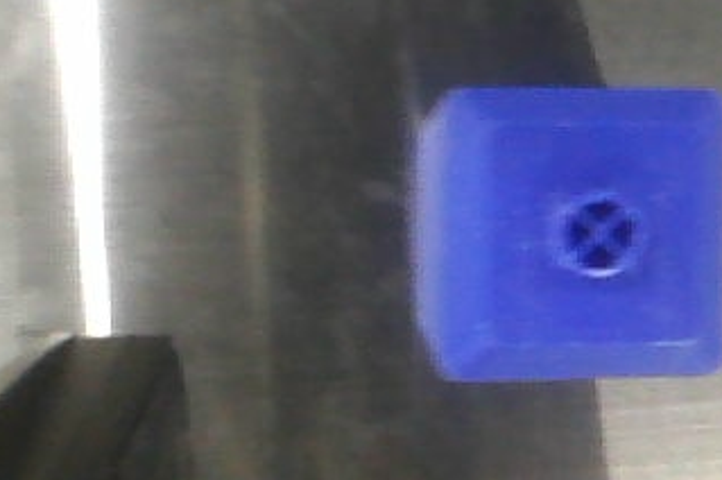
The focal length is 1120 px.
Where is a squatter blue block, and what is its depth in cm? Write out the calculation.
Pixel: (571, 204)
Endpoints: (571, 89), (571, 376)
Apparent size = 376 - 89 = 287 px
Physical size ≈ 4.2 cm
Depth = focal length × physical size / apparent size = 1120 × 4.2 / 287 = 16.4 cm
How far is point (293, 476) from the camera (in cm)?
22.1
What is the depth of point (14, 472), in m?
0.091
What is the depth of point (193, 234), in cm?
22.1
